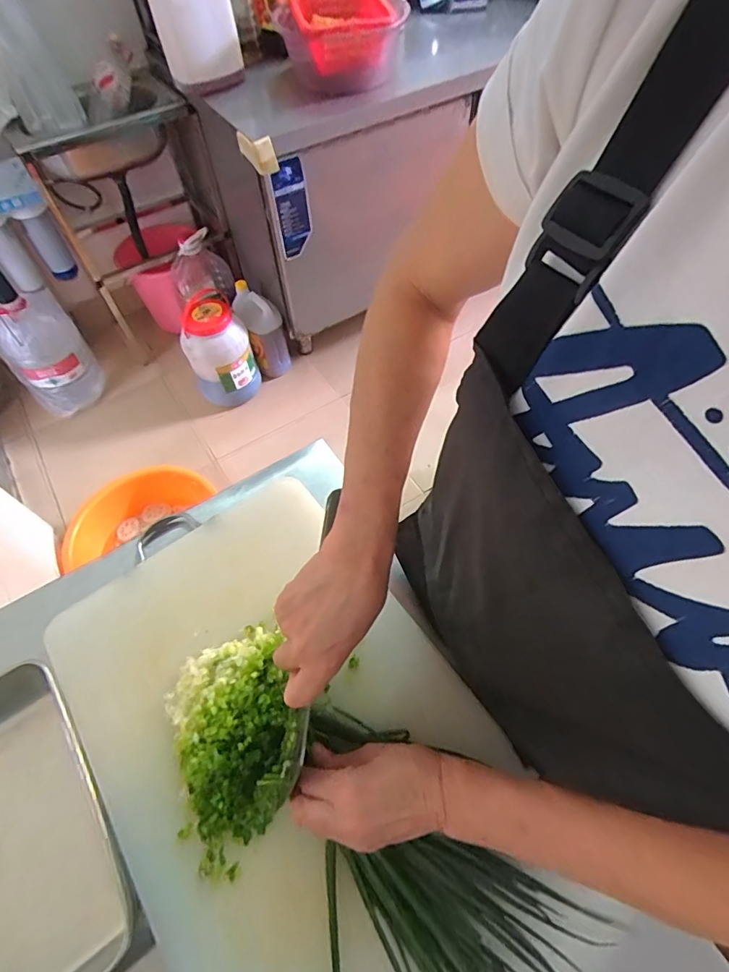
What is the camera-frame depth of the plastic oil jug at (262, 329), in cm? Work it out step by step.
Opposite edges: (241, 279), (284, 374)
True size across the view ≈ 37.1 cm
Size in the image = √((284 - 241)² + (374 - 279)²) = 104 px
Focal length ≈ 470 px
Depth = focal length × true size / size in the image = 470 × 37.1 / 104 = 167.7 cm
